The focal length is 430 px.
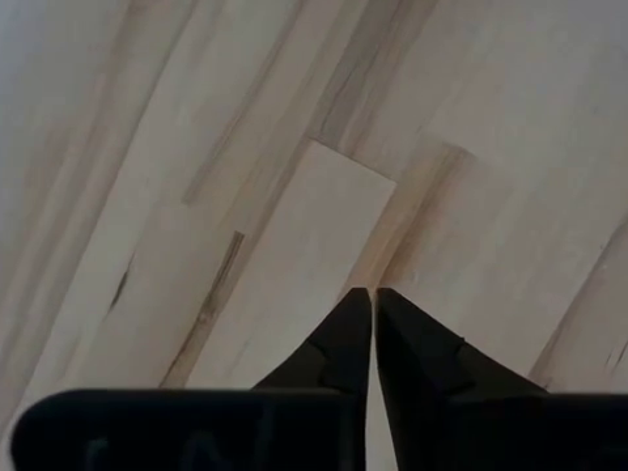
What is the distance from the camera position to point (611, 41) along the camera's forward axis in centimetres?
16.5

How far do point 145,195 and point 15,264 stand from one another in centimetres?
7.1

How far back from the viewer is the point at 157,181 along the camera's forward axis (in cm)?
19.2

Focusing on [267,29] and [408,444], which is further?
[267,29]

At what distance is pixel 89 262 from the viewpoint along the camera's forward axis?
19.9 cm

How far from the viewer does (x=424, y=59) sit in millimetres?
174

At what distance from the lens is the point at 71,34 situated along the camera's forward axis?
190 millimetres

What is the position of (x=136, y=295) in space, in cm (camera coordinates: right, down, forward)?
(-8.0, 2.7, 19.7)

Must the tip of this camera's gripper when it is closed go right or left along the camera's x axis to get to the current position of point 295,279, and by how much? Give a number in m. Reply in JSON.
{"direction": "left", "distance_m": 0.025}

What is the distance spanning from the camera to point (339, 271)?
18.6 centimetres

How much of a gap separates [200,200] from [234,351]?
0.069m

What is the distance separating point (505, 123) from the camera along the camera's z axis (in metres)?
0.173

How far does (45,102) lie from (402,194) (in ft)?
0.533

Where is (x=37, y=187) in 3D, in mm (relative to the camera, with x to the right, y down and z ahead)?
(-124, -22, 198)

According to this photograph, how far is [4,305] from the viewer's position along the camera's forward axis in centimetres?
20.5

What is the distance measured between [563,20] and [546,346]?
13.7 centimetres

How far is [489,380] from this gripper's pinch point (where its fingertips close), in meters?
0.049

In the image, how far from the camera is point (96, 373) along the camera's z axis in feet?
0.667

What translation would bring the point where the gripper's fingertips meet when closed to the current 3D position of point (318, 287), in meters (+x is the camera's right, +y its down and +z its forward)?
(-0.015, 0.002, 0.079)

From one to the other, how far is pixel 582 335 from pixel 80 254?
0.747 ft

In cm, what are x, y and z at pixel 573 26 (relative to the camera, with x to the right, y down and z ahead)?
(10.6, -8.6, 16.6)

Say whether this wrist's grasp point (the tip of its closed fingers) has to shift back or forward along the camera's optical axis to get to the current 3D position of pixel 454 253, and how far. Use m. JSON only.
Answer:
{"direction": "forward", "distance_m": 0.071}

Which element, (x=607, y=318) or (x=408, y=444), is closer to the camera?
(x=408, y=444)

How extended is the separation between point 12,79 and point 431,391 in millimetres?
220
